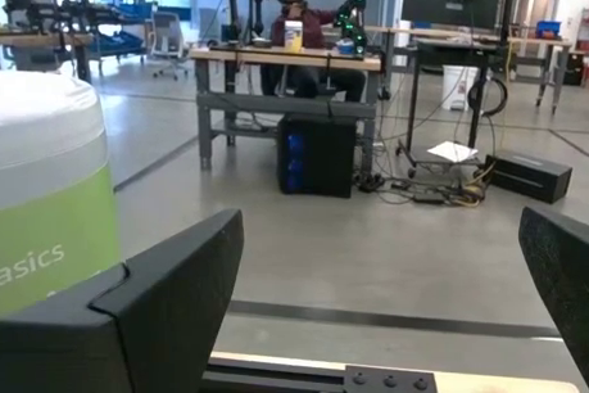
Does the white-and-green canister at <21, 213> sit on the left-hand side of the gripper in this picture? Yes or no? yes
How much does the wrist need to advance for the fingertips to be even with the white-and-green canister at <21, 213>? ~0.026 m
